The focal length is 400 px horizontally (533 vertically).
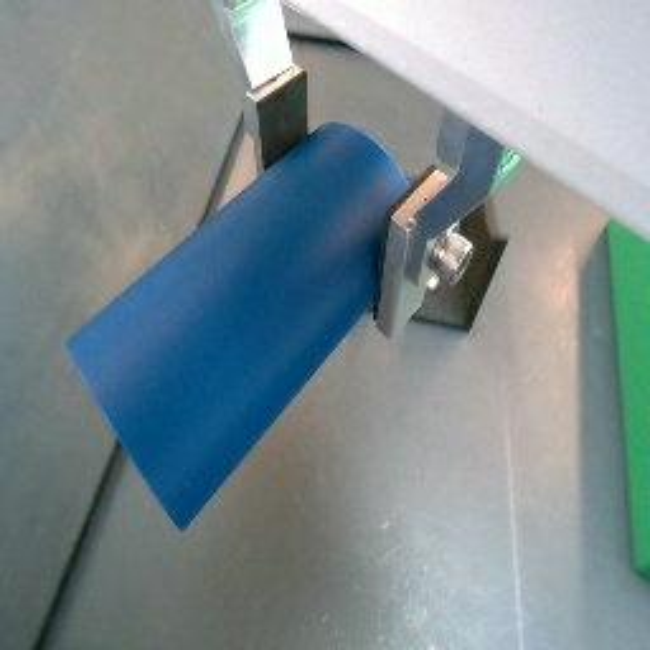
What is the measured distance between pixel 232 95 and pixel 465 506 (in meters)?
0.350

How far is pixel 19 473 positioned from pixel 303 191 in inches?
7.96

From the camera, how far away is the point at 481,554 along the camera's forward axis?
230 millimetres

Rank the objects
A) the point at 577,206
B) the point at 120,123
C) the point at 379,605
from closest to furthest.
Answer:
the point at 379,605, the point at 120,123, the point at 577,206

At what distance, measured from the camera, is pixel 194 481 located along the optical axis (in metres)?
0.096

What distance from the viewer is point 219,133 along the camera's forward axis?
0.372 meters

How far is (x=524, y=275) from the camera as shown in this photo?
1.066 feet

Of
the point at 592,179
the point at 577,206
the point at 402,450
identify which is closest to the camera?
the point at 592,179

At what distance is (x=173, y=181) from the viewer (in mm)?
323

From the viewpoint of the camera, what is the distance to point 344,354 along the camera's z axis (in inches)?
11.39

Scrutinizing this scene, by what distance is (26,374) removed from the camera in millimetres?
221

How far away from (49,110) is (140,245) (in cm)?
8.6

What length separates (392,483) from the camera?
9.75 inches

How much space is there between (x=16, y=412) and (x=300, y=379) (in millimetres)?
190

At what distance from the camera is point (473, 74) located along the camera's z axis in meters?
0.055

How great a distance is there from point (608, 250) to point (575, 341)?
91 millimetres

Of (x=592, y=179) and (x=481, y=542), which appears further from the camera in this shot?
(x=481, y=542)

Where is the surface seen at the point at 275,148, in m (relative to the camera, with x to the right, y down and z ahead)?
(-0.015, -0.046, 0.138)

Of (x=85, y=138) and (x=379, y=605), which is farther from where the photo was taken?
(x=85, y=138)

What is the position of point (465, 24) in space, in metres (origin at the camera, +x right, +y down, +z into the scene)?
(0.020, -0.031, 0.054)

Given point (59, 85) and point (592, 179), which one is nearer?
point (592, 179)

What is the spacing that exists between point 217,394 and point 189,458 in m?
0.013

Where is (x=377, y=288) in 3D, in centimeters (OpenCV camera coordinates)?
(1.9, -0.9, 12.7)
